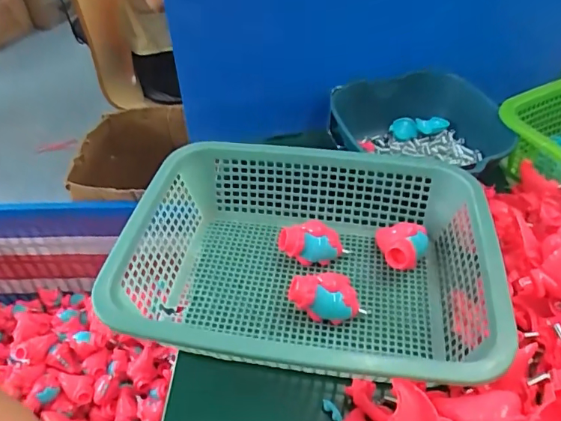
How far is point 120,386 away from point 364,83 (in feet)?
2.326

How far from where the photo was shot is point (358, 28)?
1.562ft

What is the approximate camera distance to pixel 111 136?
1306mm

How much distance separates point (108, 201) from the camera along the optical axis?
3.435 ft

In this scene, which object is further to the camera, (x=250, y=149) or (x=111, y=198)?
(x=111, y=198)

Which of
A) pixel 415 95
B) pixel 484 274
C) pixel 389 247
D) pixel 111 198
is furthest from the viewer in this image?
pixel 111 198

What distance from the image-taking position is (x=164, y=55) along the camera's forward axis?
46.46 inches

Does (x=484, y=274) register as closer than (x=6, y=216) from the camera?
Yes

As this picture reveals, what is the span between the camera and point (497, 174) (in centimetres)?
62.9

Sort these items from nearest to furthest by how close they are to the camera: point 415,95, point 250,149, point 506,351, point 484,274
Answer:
1. point 506,351
2. point 484,274
3. point 250,149
4. point 415,95

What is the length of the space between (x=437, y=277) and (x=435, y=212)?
76 millimetres

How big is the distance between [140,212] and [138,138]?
0.904 meters

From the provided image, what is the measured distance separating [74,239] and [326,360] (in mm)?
884

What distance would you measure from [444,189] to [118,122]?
40.53 inches

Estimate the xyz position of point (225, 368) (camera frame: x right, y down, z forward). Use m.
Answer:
(-0.052, 0.149, 0.439)

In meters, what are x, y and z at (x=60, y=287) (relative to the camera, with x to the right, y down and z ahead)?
(-0.560, 0.195, 1.184)

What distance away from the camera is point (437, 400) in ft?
1.175

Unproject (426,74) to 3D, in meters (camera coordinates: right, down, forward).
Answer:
(0.208, -0.194, 0.663)

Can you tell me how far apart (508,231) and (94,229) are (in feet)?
2.869

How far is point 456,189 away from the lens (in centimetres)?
50.7

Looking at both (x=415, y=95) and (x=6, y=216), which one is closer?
(x=415, y=95)

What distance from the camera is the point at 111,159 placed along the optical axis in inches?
52.52

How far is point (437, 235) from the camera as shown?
530mm
